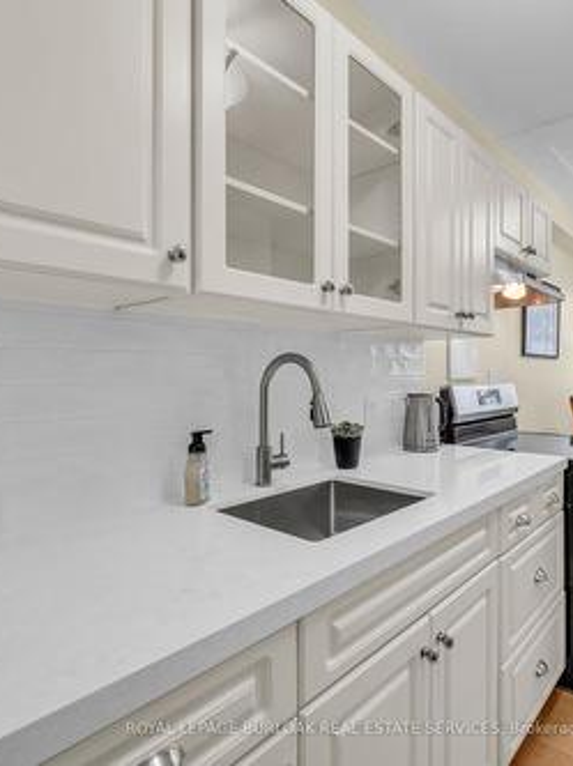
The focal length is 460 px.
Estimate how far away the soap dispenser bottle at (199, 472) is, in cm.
111.3
